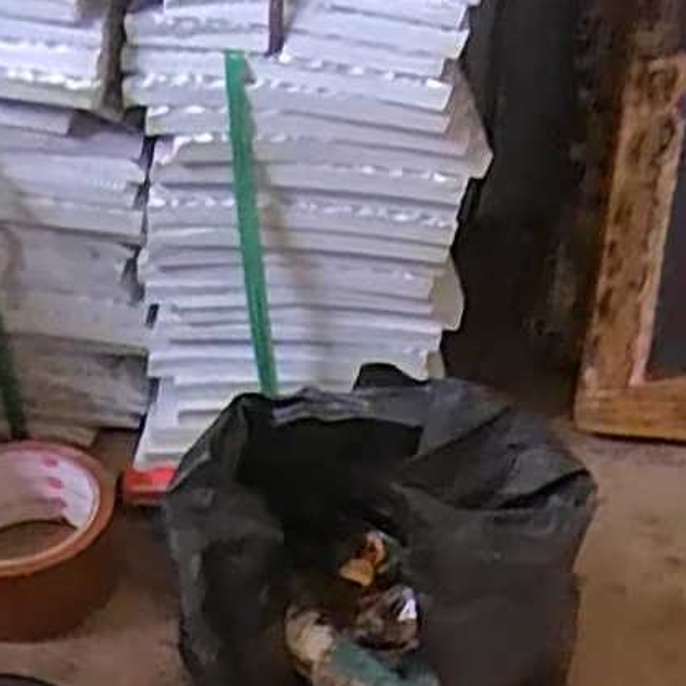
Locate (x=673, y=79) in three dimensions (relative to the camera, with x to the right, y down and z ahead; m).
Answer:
(0.170, -0.135, 0.596)

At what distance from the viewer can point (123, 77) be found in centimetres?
52.2

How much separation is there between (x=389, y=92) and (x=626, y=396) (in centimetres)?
23.5

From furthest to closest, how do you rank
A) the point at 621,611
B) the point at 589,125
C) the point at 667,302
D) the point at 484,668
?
the point at 667,302, the point at 589,125, the point at 621,611, the point at 484,668

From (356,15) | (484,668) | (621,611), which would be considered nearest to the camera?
(484,668)

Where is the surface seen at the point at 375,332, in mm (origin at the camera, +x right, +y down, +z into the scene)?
(17, -5, 602)

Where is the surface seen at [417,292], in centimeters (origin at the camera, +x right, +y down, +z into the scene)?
(3.8, -2.6, 58.7)

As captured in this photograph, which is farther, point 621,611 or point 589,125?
point 589,125

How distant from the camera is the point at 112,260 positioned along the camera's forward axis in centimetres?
58.6

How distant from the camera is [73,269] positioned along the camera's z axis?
0.590m

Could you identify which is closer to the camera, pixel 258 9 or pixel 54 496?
pixel 258 9

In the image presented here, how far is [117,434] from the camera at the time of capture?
0.653m

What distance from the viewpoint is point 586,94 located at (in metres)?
0.638

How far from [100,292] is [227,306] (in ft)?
0.231

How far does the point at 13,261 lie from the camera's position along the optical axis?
58.5cm

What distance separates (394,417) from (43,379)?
0.242m

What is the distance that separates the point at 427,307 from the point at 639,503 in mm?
165

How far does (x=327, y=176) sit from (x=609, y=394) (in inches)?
8.57

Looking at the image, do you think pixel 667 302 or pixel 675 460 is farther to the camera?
pixel 667 302

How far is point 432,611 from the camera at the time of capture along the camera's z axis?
0.400m

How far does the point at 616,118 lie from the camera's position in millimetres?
620

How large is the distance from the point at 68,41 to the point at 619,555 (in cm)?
37.5

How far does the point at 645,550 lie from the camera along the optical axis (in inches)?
23.64
